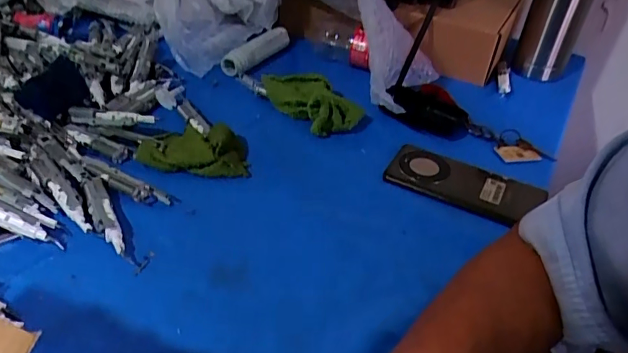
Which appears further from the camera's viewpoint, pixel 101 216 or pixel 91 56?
pixel 91 56

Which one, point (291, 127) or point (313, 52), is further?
point (313, 52)

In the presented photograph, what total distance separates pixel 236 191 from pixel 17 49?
1.455ft

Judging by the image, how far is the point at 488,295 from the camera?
32.1 centimetres

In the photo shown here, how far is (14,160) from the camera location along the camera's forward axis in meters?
0.472

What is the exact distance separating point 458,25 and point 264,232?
0.485 m

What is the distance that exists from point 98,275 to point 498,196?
1.266ft

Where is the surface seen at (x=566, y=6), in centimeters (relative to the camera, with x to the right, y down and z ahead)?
(36.4, -24.6, 70.2)

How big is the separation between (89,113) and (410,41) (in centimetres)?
42.7

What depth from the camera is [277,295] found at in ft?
1.300

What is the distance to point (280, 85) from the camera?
0.619 m

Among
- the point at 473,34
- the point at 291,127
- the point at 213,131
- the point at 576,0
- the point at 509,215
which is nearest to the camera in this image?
the point at 509,215

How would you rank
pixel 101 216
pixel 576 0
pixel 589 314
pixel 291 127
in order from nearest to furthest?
pixel 589 314 → pixel 101 216 → pixel 291 127 → pixel 576 0

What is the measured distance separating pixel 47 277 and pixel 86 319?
57 mm

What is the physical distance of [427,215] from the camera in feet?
1.593

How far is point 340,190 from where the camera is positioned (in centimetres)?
50.4

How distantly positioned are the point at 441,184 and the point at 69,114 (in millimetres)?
417

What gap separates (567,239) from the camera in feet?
1.067

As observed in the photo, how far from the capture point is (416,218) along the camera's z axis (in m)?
0.477

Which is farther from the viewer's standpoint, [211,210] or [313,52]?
[313,52]

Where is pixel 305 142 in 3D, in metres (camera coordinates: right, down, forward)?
(-0.010, -0.039, 0.564)

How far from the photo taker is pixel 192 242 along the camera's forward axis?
0.433 metres

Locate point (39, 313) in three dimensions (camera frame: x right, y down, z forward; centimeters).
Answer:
(-20.5, 10.2, 36.3)
